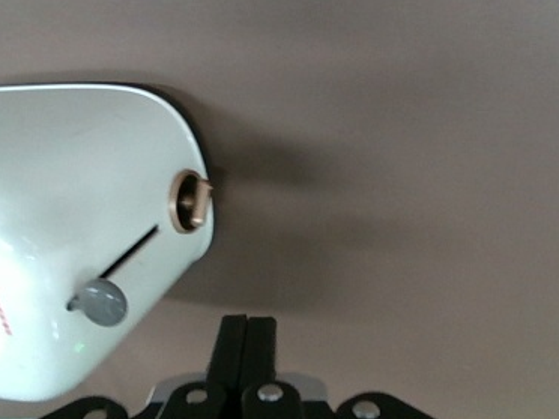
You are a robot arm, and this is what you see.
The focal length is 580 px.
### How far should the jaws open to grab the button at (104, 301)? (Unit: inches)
Approximately 1.0 in.

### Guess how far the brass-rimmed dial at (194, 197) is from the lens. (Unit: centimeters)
Approximately 35.4 cm.

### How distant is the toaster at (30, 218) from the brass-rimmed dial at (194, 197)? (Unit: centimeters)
Approximately 11.2 cm.

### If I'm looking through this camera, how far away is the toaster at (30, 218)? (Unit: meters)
Approximately 0.257 m.

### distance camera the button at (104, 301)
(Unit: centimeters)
Approximately 26.1 cm.

